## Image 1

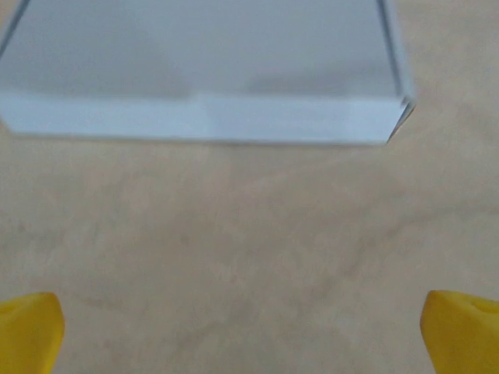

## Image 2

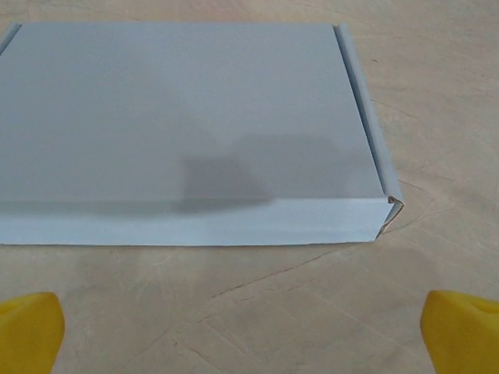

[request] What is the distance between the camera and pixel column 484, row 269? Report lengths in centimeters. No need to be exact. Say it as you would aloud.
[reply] Sixteen centimetres
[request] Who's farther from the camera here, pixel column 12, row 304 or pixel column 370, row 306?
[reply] Pixel column 370, row 306
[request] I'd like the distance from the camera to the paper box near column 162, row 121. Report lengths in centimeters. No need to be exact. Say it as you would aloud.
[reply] Sixteen centimetres
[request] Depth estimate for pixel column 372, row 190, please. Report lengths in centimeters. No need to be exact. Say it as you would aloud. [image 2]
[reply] Fourteen centimetres
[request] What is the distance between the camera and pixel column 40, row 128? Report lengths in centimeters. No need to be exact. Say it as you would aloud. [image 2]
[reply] Sixteen centimetres
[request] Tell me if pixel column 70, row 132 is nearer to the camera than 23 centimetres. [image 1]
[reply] Yes
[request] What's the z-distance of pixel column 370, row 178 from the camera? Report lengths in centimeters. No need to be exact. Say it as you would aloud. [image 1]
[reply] Eighteen centimetres
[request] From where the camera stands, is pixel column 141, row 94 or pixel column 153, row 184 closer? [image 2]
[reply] Pixel column 153, row 184
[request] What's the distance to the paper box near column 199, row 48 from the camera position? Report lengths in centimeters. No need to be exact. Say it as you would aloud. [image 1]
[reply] Seventeen centimetres
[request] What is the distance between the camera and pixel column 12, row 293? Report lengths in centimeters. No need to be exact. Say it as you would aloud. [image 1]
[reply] Fifteen centimetres
